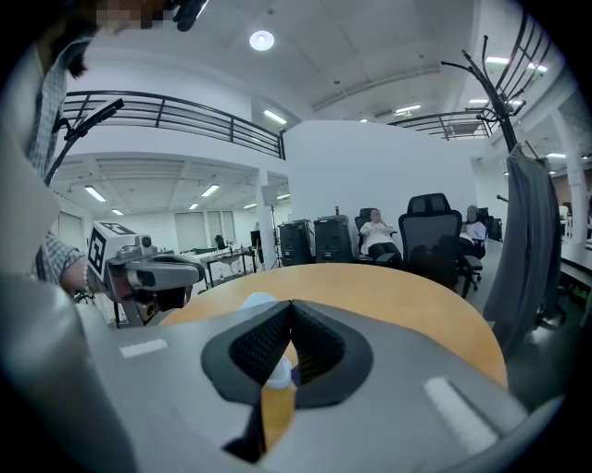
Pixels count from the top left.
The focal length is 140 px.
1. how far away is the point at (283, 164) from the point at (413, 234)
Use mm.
Just about 2985 mm.
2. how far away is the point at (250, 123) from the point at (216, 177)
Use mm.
Just about 1453 mm.
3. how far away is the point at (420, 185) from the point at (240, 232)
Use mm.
Just about 5446 mm.
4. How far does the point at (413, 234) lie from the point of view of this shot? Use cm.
91.9 cm.
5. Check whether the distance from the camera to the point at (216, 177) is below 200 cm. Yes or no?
No
